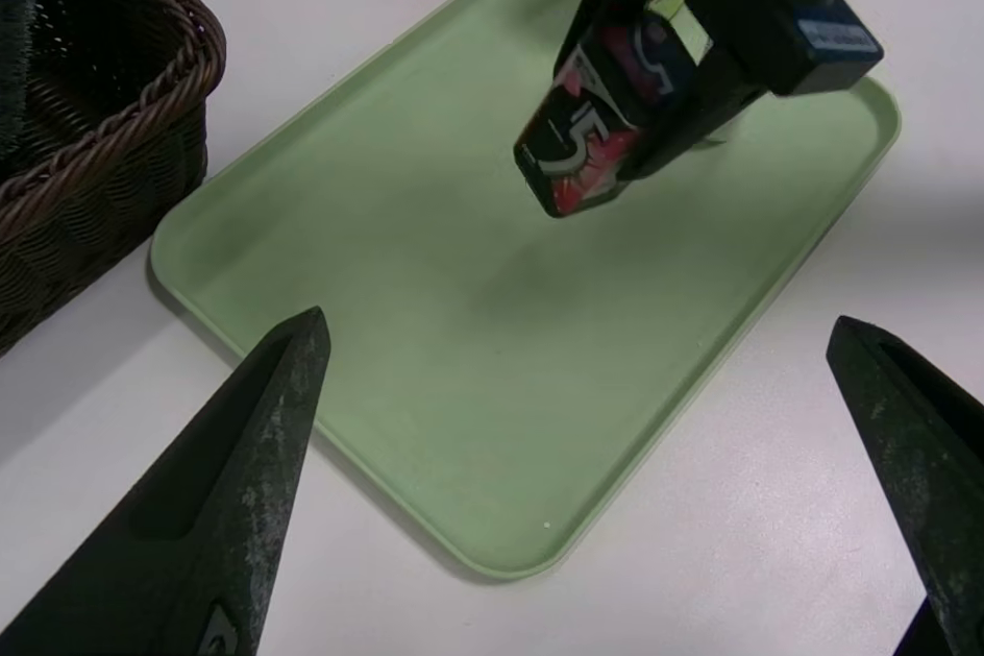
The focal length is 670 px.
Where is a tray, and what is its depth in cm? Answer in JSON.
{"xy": [442, 372], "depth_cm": 33.8}
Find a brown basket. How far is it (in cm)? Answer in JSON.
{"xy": [68, 187], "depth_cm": 26.0}
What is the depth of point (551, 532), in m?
0.312
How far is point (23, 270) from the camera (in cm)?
29.5
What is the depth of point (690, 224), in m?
0.379
